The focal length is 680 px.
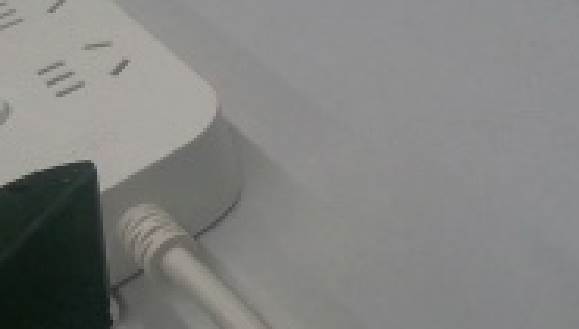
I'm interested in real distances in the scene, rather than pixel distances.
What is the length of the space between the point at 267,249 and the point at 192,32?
0.10m

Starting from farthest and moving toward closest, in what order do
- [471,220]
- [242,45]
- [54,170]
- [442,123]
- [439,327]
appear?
[242,45], [442,123], [471,220], [439,327], [54,170]

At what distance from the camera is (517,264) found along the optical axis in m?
0.17

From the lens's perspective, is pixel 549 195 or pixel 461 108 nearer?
pixel 549 195

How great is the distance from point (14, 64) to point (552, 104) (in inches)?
6.33

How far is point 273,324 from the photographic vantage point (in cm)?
16.4

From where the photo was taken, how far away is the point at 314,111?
0.22m

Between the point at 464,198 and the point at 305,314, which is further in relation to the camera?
the point at 464,198

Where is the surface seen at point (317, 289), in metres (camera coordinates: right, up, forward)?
(0.007, -0.031, 0.169)

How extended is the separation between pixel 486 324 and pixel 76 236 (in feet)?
0.35

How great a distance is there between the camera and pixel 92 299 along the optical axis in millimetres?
89

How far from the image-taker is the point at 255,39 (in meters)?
0.25

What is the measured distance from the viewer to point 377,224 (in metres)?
0.18

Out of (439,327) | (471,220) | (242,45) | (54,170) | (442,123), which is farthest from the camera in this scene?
(242,45)

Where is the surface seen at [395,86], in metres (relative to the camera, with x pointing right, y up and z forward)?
(0.035, 0.026, 0.222)

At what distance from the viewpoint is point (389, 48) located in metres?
0.24

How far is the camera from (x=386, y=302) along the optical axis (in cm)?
16.5

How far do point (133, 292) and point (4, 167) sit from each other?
4.3 centimetres

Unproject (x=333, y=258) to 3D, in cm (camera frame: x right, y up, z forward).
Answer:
(1.2, -2.4, 17.6)

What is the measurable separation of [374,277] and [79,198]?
0.328 feet

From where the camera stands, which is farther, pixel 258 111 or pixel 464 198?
pixel 258 111

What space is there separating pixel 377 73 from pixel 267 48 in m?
0.04

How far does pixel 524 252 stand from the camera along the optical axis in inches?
6.77
